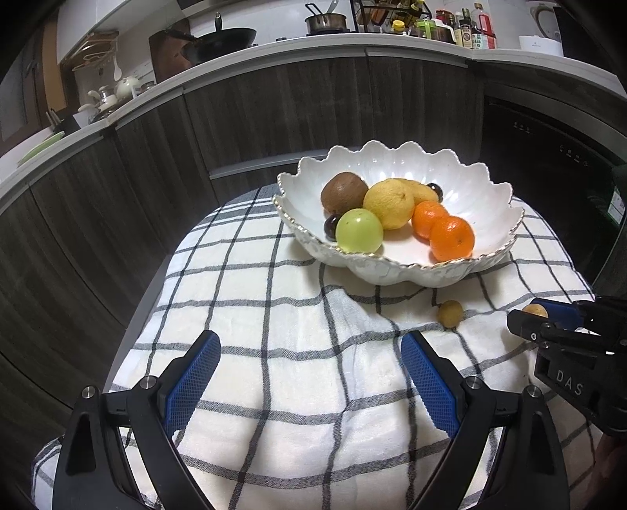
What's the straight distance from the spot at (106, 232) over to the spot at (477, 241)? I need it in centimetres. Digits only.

104.5

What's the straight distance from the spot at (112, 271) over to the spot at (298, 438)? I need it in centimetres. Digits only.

92.5

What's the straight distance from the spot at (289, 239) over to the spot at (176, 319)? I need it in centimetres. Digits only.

16.5

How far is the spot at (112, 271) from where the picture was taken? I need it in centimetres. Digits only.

68.2

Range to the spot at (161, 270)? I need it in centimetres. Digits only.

99.5

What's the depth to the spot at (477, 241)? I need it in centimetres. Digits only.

22.4

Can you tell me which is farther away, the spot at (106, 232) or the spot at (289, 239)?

spot at (106, 232)

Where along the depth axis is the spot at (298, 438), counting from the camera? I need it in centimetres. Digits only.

13.2

